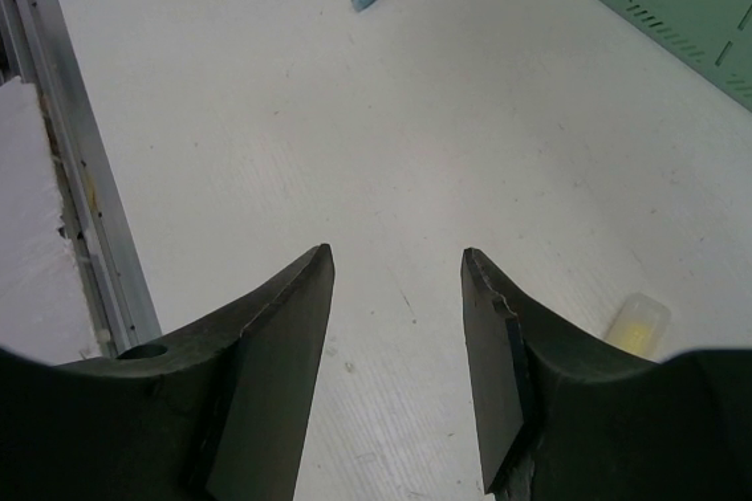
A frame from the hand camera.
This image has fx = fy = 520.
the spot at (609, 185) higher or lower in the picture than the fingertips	higher
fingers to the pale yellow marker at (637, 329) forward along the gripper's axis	4.6cm
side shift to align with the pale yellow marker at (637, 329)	12.7cm right
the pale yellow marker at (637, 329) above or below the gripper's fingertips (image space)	below
